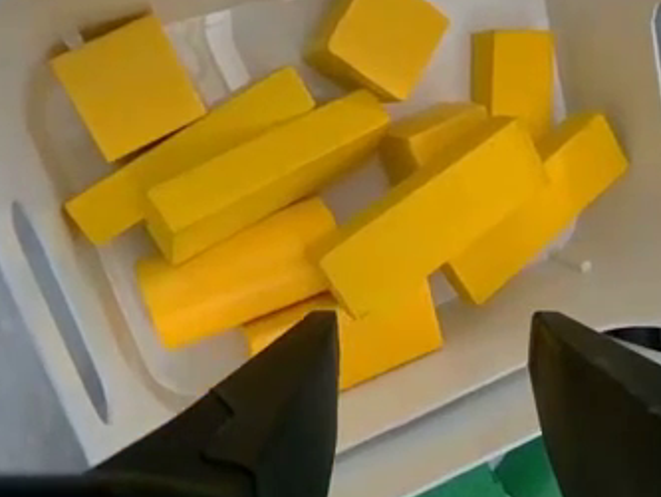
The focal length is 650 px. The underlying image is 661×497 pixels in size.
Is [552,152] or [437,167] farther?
[552,152]

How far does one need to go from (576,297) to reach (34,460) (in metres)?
0.194

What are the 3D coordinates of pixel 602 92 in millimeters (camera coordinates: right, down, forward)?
(97, -55, 222)

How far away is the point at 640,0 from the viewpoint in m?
0.193

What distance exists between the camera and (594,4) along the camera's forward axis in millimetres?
210

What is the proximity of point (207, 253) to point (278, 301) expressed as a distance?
0.026m

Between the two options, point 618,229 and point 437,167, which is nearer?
point 437,167

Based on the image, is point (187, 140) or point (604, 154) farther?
point (604, 154)

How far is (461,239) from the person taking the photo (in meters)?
0.198

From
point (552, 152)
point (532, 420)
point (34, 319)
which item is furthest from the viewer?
point (552, 152)

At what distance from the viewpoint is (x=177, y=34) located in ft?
0.654

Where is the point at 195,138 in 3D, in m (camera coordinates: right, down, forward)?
(-0.039, -0.032, 0.190)

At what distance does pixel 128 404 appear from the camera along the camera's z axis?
0.193 m

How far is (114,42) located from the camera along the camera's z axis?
173 millimetres

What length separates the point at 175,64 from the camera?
0.594 feet

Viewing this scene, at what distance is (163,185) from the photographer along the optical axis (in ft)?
0.587

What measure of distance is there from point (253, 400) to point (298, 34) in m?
0.163

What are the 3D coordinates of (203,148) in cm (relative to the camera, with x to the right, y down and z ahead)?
(-3.7, -3.0, 19.0)

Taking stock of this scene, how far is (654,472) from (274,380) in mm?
43

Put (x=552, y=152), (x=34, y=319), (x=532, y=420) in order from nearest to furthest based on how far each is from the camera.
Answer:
(x=34, y=319), (x=532, y=420), (x=552, y=152)

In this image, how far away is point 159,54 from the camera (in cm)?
17.9

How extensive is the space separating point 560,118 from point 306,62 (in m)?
0.099

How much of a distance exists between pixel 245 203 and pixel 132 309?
61 mm
